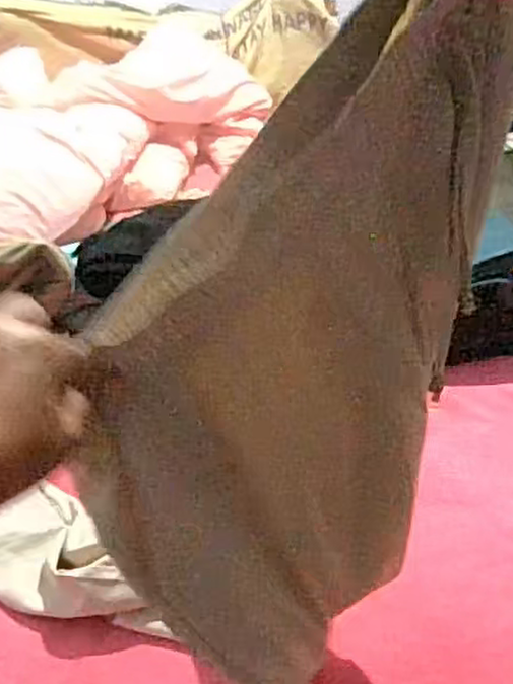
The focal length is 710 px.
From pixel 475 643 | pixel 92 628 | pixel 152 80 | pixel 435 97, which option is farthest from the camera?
pixel 152 80

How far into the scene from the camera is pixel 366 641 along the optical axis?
567mm

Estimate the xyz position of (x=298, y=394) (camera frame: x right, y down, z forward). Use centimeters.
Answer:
(2.6, 3.3, 42.1)

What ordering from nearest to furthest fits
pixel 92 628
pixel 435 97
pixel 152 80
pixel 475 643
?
1. pixel 435 97
2. pixel 475 643
3. pixel 92 628
4. pixel 152 80

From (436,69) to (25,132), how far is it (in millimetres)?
1428

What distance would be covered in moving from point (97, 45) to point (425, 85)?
69.92 inches

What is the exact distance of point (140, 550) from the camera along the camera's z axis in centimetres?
42.9

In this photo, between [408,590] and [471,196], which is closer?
[471,196]

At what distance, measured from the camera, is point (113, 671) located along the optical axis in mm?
614

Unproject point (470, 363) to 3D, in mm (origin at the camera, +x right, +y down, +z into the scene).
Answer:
(314, 36, 1022)

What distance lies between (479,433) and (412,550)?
0.759 ft

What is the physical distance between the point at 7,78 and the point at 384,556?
5.811ft

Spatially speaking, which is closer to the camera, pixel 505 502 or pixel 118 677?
pixel 118 677

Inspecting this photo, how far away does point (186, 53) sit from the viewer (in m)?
1.918

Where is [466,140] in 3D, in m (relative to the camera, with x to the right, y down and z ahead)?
(0.110, -0.102, 0.380)

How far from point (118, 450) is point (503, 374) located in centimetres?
73.2

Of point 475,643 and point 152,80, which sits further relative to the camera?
point 152,80

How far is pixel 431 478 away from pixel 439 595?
160 mm

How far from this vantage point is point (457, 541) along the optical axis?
2.150 ft

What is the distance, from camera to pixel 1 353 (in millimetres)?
326

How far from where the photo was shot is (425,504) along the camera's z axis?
69.8 cm

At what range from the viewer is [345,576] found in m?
0.490

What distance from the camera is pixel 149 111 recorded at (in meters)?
1.818
